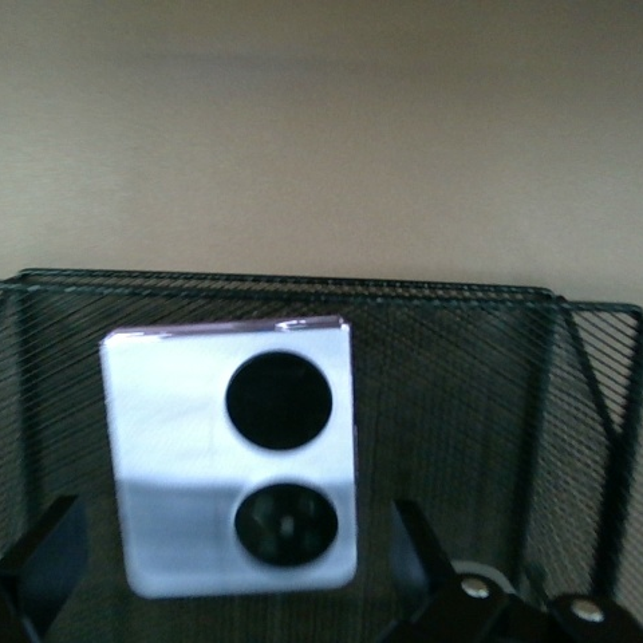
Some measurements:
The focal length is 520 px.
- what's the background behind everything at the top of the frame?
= A plain beige-tan surface
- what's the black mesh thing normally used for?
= It's normally used for holding and organizing small items.
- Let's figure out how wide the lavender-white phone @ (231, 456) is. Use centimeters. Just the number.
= 7.3
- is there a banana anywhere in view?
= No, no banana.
